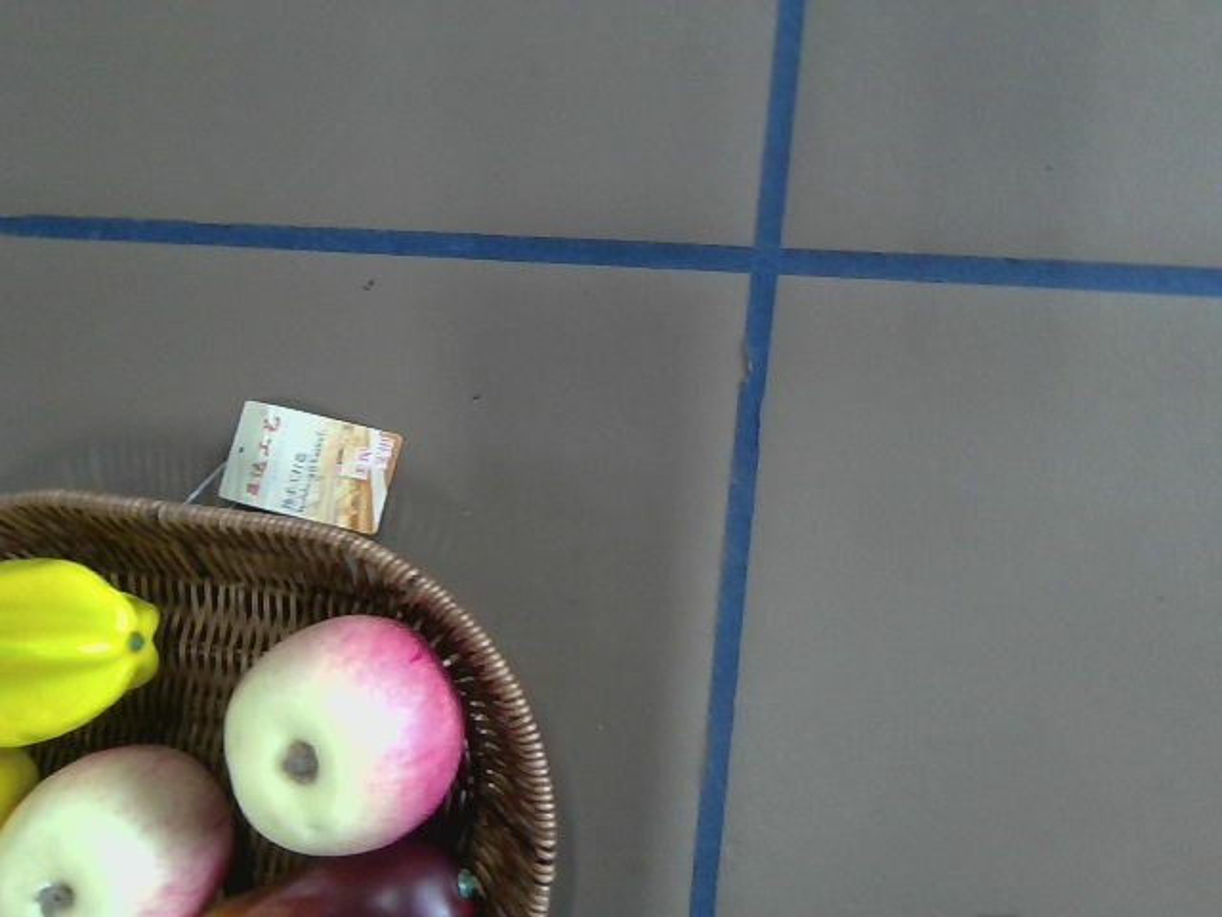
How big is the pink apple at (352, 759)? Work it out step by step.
Actual size ≈ 7.6 cm
Edge pixels: (291, 637), (393, 840)
Size in pixels = √((393 − 291)² + (840 − 637)²) = 227 px
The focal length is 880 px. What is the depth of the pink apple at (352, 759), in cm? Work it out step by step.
Depth = focal length × actual size / size in pixels = 880 × 7.6 / 227 = 29.5 cm
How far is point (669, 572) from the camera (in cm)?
34.3
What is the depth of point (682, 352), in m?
0.34
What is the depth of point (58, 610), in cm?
32.8
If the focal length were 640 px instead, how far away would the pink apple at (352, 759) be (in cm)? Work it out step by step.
Depth = focal length × actual size / size in pixels = 640 × 7.6 / 227 = 21.4 cm
